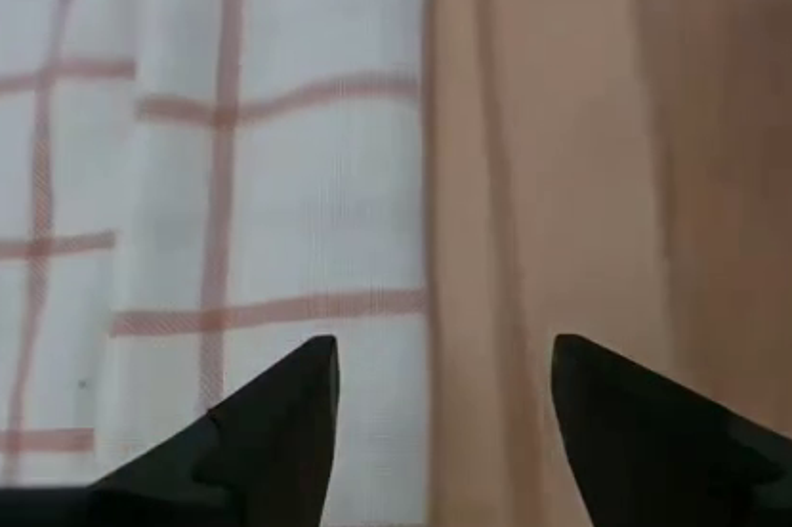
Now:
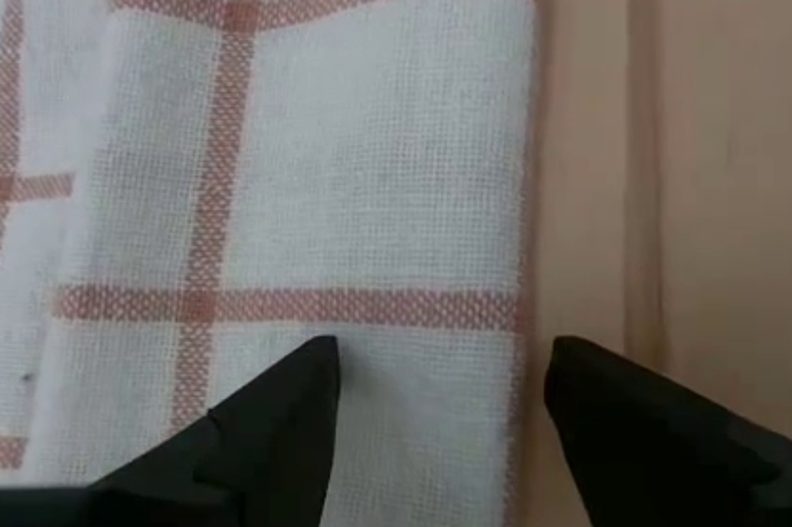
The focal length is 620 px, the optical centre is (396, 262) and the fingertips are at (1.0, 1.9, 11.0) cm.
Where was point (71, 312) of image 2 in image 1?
[125, 332]
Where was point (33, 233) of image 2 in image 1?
[73, 278]
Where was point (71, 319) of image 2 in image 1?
[125, 338]
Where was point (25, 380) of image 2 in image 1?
[82, 386]
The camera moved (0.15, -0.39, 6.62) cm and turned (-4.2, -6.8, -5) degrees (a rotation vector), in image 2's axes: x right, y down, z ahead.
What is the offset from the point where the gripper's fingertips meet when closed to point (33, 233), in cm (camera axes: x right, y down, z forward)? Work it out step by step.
Same point in image 1: (73, 278)
Lens distortion: small
Without the rotation = (73, 278) rotated by (4.2, 6.8, 5) degrees = (163, 209)
Disparity in x = 163 - 33 = 130 px
Pixels from centre = 163 - 396 = -233 px
Depth = (focal length * move right - pixels from centre * move ahead) / disparity = (620 * 0.15 - (-233) * 6.62) / 130 = (93 - (-1542.46)) / 130 = 1635.46 / 130 = 12.6 cm
Right of the camera = (x - centre x) * depth / focal length = (33 - 396) * 12.6 / 620 = -7.4 cm
Down from the camera = (y - centre y) * depth / focal length = (233 - 262) * 12.6 / 620 = -0.6 cm
Offset = (right, down, depth) - fingertips = (-7.4, -0.6, 12.6) - (1.0, 1.9, 11.0) = (-8.4, -2.5, 1.6) cm
Would closing now pinch that exact spot? no
